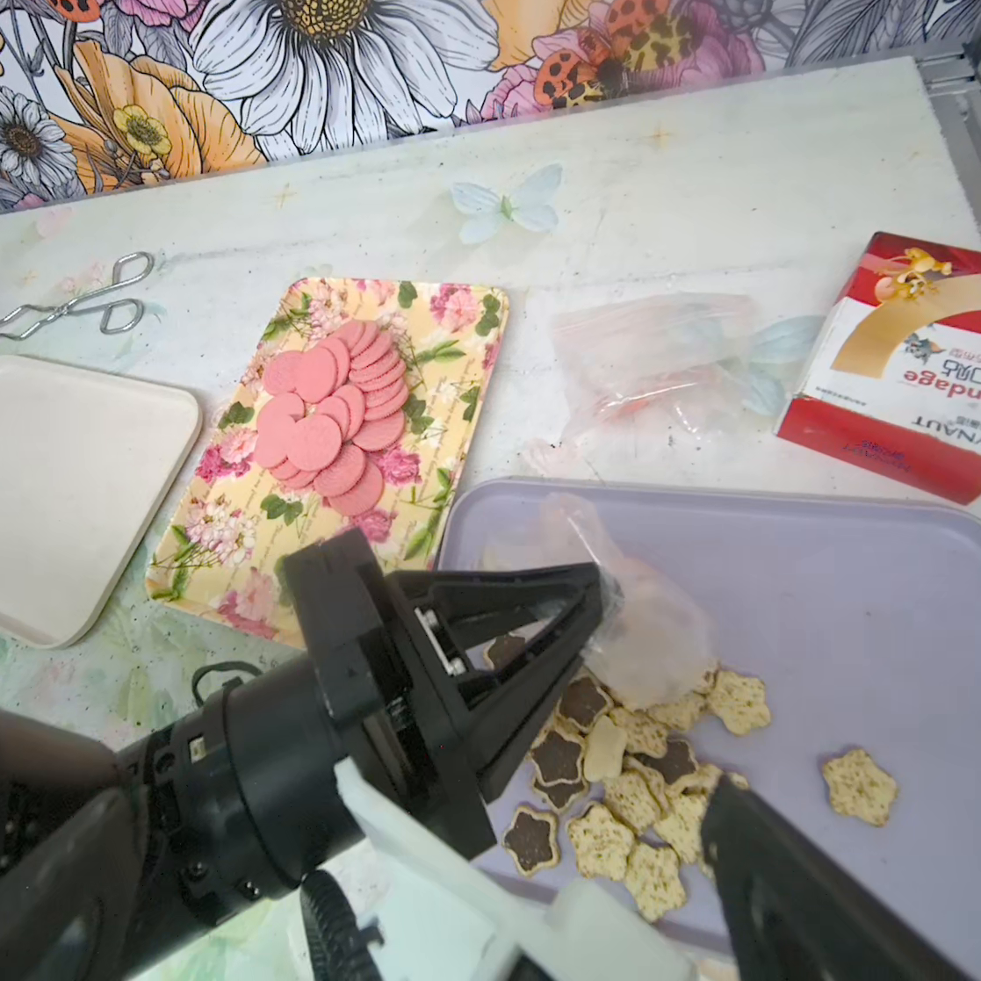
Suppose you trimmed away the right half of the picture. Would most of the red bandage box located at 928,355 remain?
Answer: No
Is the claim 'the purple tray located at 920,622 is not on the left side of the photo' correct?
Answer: Yes
